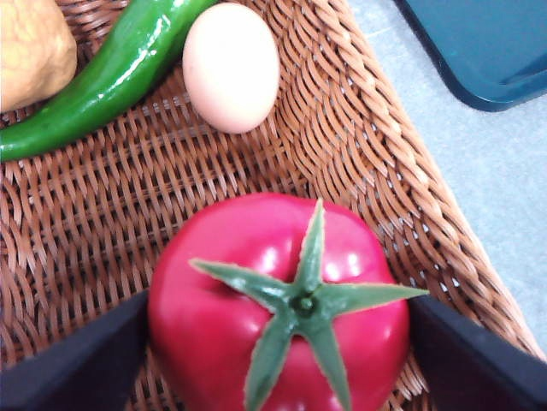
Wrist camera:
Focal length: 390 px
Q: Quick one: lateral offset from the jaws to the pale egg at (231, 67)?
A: 2.1 cm to the left
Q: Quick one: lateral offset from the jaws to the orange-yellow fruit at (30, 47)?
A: 9.7 cm to the left
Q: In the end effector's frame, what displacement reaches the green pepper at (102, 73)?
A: 8.1 cm to the left, 6.5 cm up, 8.1 cm forward
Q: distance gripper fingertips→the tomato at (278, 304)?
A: 3.1 cm
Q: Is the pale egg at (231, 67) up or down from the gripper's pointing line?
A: up
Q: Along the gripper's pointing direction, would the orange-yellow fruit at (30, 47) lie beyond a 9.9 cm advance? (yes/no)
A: no
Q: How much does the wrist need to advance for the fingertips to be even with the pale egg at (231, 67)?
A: 6.8 cm
